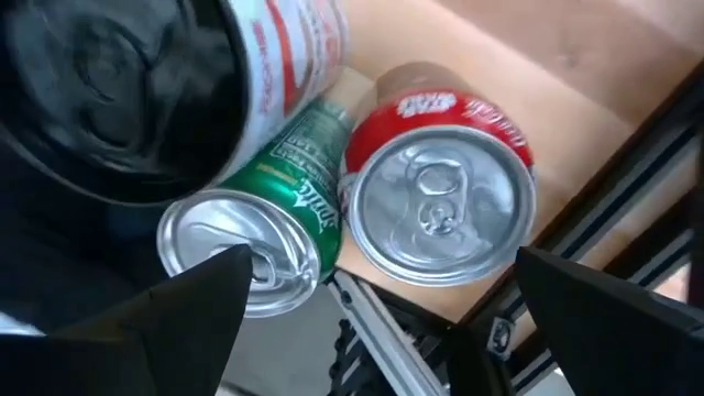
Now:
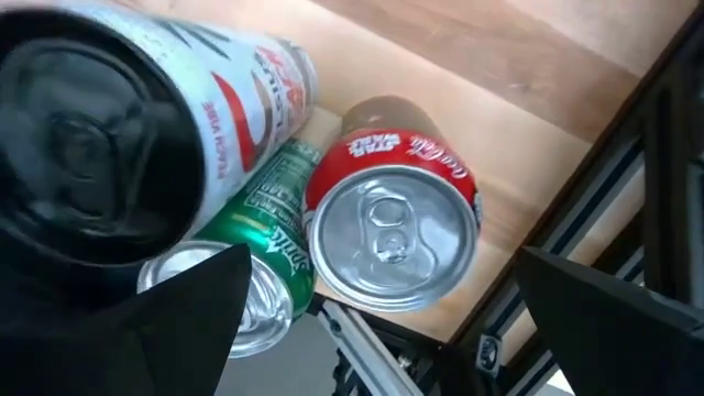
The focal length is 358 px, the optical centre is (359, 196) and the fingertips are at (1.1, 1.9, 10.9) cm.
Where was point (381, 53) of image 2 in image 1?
[421, 14]
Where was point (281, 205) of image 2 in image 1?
[308, 158]
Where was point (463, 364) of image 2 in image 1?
[474, 345]
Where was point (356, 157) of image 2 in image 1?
[407, 116]
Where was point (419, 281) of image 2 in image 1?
[463, 255]
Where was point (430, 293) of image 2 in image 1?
[473, 269]
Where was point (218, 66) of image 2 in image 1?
out of view
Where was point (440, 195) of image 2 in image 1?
[496, 164]
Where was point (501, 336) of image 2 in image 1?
[514, 320]
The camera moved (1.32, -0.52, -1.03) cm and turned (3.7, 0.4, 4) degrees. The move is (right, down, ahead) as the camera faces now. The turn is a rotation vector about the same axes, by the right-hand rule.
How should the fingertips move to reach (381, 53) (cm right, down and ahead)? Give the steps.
Same point in image 1: (421, 14)
Lens distortion: small
Corrected for the turn = (421, 14) rotated by (-3.7, -0.4, -4) degrees = (405, 39)
Disparity in x = 405 − 381 = 24 px
Pixels from centre = 405 − 359 = 46 px
Depth = (focal length × move right − pixels from centre × move ahead) ÷ disparity = (358 × 1.32 − 46 × (-1.03)) ÷ 24 = (472.56 − (-47.38)) ÷ 24 = 519.94 ÷ 24 = 21.7 cm
Right of the camera = (x − centre x) × depth ÷ focal length = (381 − 359) × 21.7 ÷ 358 = 1.3 cm
Down from the camera = (y − centre y) × depth ÷ focal length = (53 − 196) × 21.7 ÷ 358 = -8.7 cm
Offset = (right, down, depth) − fingertips = (1.3, -8.7, 21.7) − (1.1, 1.9, 10.9) = (0.2, -10.6, 10.8) cm
Between the fingers? no
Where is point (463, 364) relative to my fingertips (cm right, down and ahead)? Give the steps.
Same point in image 1: (474, 345)
Lens distortion: small
Corrected for the turn = (474, 345) rotated by (-3.7, -0.4, -4) degrees = (486, 364)
Disparity in x = 486 − 463 = 23 px
Pixels from centre = 486 − 359 = 127 px
Depth = (focal length × move right − pixels from centre × move ahead) ÷ disparity = (358 × 1.32 − 127 × (-1.03)) ÷ 23 = (472.56 − (-130.81)) ÷ 23 = 603.37 ÷ 23 = 26.2 cm
Right of the camera = (x − centre x) × depth ÷ focal length = (463 − 359) × 26.2 ÷ 358 = 7.6 cm
Down from the camera = (y − centre y) × depth ÷ focal length = (364 − 196) × 26.2 ÷ 358 = 12.3 cm
Offset = (right, down, depth) − fingertips = (7.6, 12.3, 26.2) − (1.1, 1.9, 10.9) = (6.5, 10.4, 15.3) cm
Between the fingers? no
